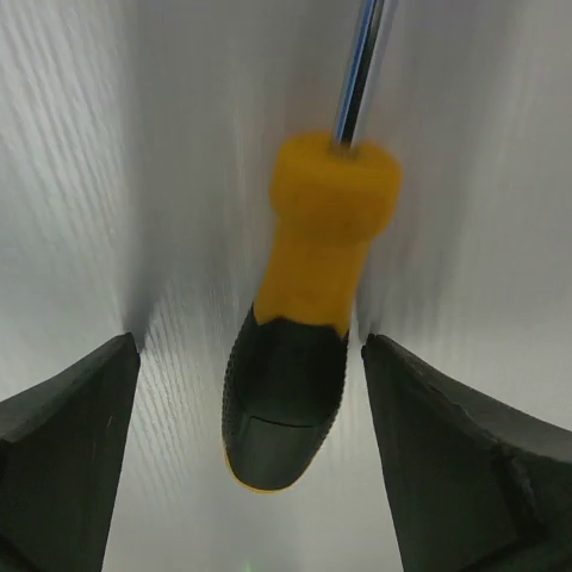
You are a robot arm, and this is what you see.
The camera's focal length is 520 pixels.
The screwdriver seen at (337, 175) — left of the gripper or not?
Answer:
No
